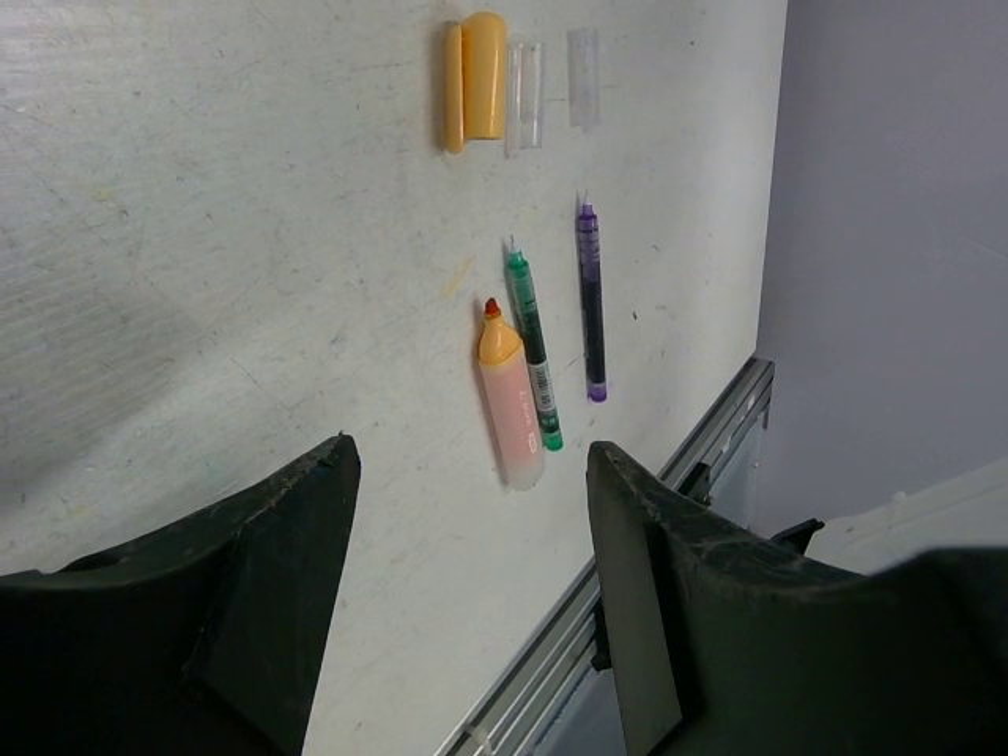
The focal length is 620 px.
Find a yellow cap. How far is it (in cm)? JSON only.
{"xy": [478, 40], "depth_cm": 20.6}
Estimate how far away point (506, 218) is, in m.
0.265
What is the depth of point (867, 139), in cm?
53.1
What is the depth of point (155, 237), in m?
0.154
